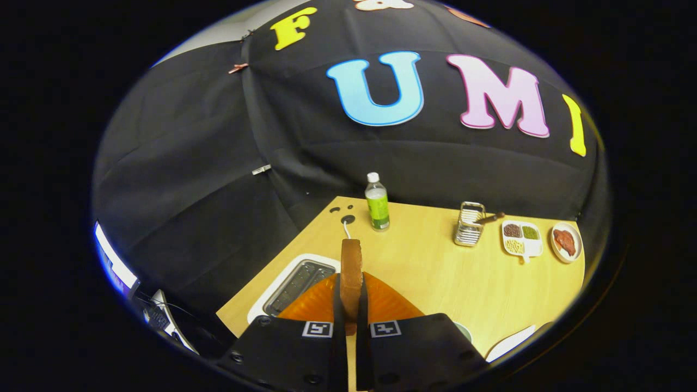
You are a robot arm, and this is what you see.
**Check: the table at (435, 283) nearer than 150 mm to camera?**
No.

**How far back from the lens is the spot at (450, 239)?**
The camera is 47.1 cm from the spot at (450, 239).

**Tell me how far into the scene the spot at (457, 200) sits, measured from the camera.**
Somewhere near 59.9 cm.

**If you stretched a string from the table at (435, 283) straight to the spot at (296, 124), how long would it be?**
Best guess: 85.1 cm.

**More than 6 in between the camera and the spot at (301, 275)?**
Yes.

